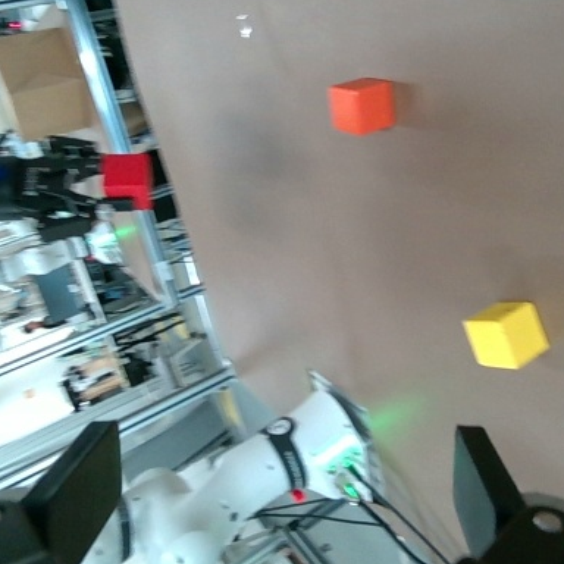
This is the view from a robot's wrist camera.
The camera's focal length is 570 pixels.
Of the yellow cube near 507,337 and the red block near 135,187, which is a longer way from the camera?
The red block
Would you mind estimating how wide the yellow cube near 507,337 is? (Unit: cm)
7.2 cm
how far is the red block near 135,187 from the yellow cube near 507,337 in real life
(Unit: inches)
16.7 in
